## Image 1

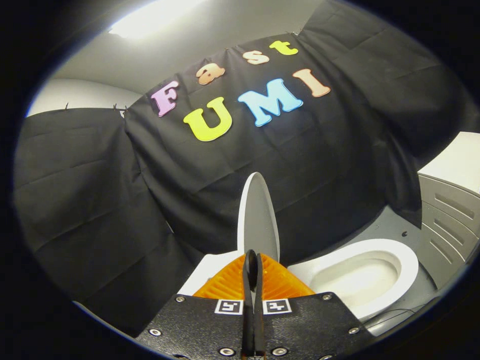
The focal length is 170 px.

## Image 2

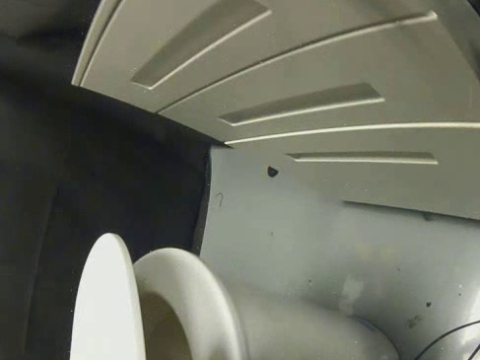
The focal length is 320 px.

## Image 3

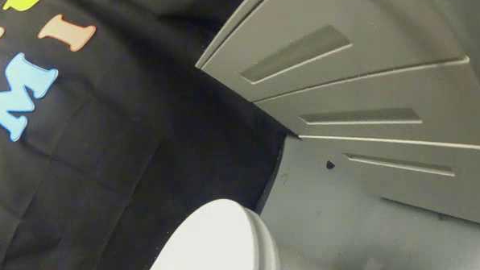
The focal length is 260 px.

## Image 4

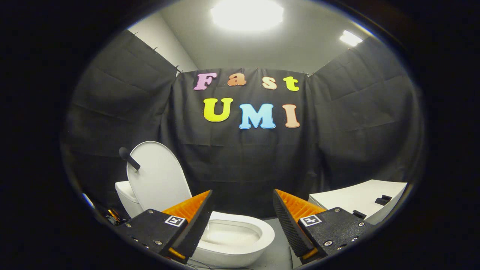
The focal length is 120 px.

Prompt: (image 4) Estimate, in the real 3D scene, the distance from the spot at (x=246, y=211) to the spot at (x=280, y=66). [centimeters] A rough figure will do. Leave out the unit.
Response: 292

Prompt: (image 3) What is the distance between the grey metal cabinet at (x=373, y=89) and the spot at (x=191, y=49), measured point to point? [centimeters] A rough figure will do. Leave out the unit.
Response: 107

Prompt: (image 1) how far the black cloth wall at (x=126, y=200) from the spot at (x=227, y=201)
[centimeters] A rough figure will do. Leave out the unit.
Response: 70

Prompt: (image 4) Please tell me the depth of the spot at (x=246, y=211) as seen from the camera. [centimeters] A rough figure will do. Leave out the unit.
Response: 108

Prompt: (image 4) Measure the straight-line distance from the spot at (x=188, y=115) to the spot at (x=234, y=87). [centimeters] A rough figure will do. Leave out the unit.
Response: 61

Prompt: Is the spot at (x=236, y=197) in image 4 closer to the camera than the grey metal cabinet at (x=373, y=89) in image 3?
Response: No

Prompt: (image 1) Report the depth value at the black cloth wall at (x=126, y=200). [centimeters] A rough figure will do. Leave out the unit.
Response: 91

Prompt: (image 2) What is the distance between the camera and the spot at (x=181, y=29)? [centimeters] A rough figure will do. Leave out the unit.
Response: 23

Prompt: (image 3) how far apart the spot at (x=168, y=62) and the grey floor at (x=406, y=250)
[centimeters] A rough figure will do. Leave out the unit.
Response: 124

